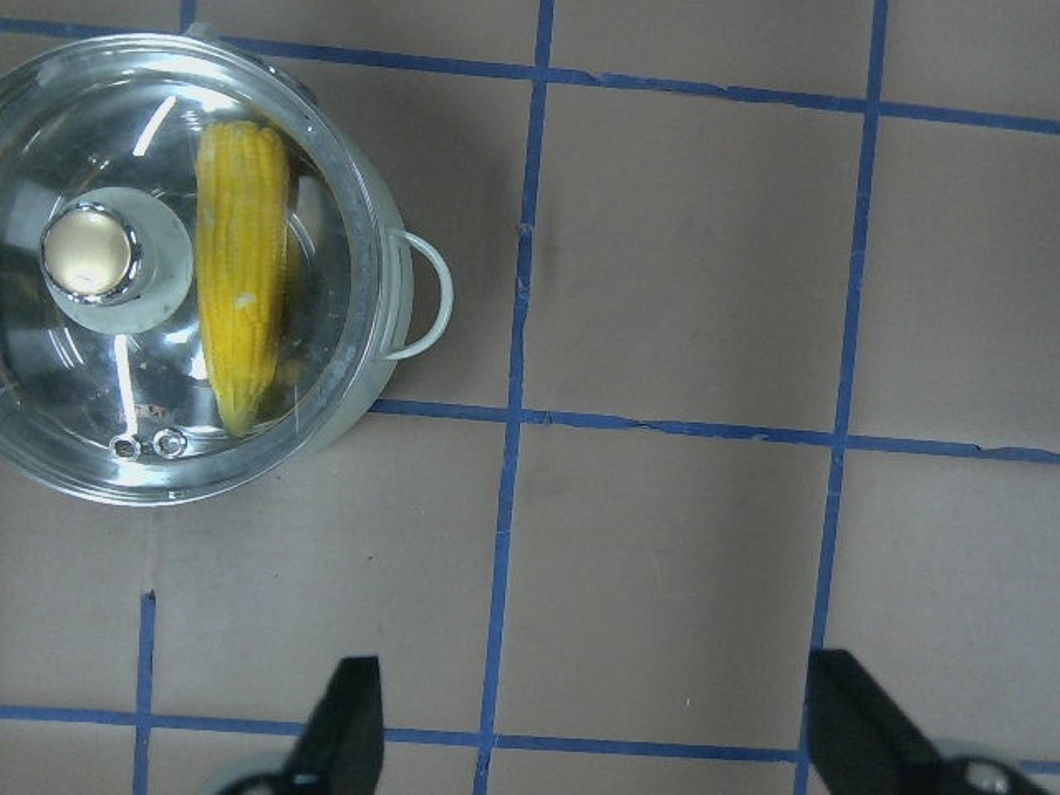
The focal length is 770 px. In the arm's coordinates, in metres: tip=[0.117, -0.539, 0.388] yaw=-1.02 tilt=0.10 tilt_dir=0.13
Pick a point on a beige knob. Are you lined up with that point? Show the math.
Beige knob: pixel (86, 247)
Going straight down, the gripper lands at: (531, 476)
Gap right in the image: about -0.202 m
Gap up in the image: about 0.128 m
Image right, in the arm's axes = (cos(yaw), sin(yaw)) = (cos(-1.02), sin(-1.02)) = (0.523, -0.852)
Image up, in the arm's axes = (-sin(yaw), cos(yaw)) = (0.852, 0.523)
Move = gap right * image right + gap up * image up = -0.202 * (0.523, -0.852) + 0.128 * (0.852, 0.523) = (0.003, 0.239) m
Goal = tip + move = (0.117, -0.539) + (0.003, 0.239) = (0.120, -0.300) m
Length of the move = sqrt(0.003^2 + 0.239^2) = 0.239 m
Lined up (within 0.02 m)? 0.239 >= 0.02, so no
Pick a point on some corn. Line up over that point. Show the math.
Corn: pixel (240, 164)
Going straight down, the gripper lands at: (531, 476)
Gap right in the image: about -0.166 m
Gap up in the image: about 0.191 m
Image right, in the arm's axes = (cos(yaw), sin(yaw)) = (cos(-1.02), sin(-1.02)) = (0.523, -0.852)
Image up, in the arm's axes = (-sin(yaw), cos(yaw)) = (0.852, 0.523)
Move = gap right * image right + gap up * image up = -0.166 * (0.523, -0.852) + 0.191 * (0.852, 0.523) = (0.076, 0.241) m
Goal = tip + move = (0.117, -0.539) + (0.076, 0.241) = (0.193, -0.298) m
Length of the move = sqrt(0.076^2 + 0.241^2) = 0.253 m
Lined up to begin with (within 0.02 m)? 0.253 >= 0.02, so no
